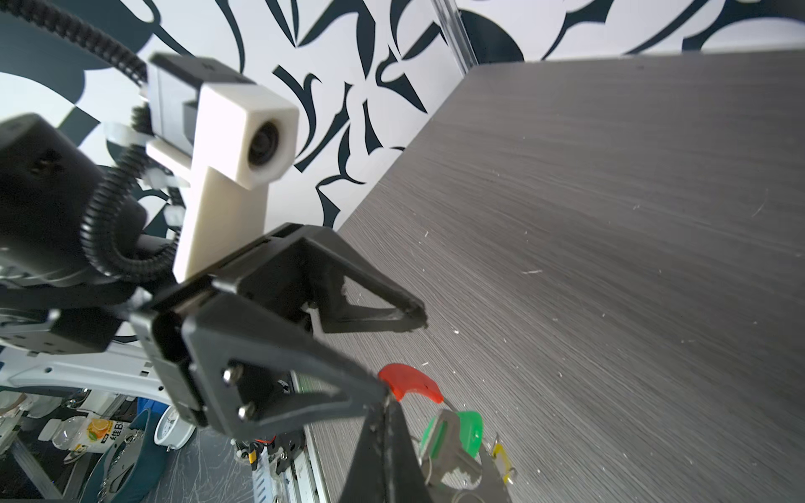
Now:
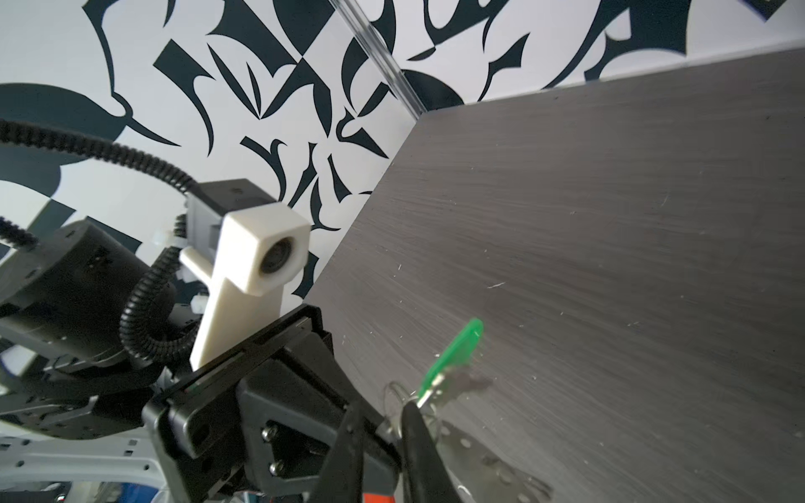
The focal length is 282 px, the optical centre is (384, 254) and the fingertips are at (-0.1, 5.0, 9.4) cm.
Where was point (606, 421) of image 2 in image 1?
[634, 435]
